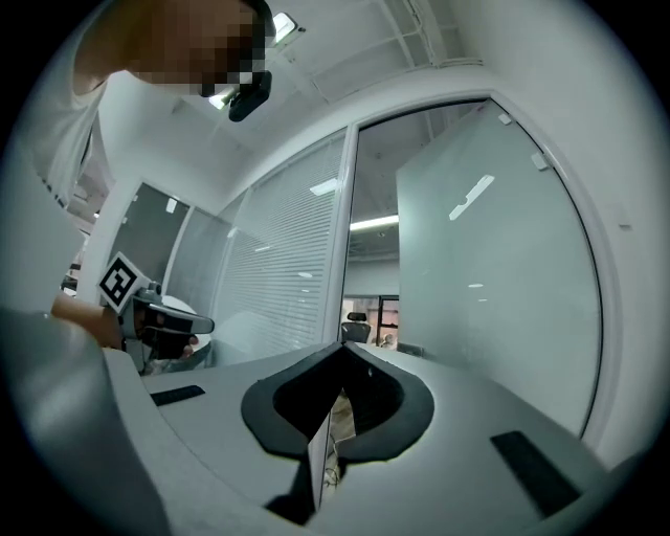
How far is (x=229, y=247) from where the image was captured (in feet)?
3.871

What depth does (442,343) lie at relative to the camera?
364mm

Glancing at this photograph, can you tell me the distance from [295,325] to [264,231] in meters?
0.638

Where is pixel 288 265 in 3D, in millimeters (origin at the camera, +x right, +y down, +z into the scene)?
(-220, -2, 699)

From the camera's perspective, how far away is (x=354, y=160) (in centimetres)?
72.8

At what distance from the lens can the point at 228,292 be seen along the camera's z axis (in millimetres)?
951

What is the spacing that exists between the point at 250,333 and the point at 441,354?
803 millimetres

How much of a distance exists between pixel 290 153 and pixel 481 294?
5.159 ft

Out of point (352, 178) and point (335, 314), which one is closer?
point (335, 314)

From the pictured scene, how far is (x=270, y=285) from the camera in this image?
72.4 cm

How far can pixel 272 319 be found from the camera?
2.115 feet

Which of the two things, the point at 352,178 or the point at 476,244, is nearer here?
the point at 476,244

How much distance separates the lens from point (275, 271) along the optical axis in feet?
2.416

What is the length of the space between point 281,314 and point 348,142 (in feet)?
3.243

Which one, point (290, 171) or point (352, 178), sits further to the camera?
point (290, 171)

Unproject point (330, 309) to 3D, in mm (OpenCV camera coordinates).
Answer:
(-22, 143, 508)

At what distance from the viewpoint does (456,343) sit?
34.0 centimetres

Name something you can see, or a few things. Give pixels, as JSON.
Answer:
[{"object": "office chair", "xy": [357, 318]}]
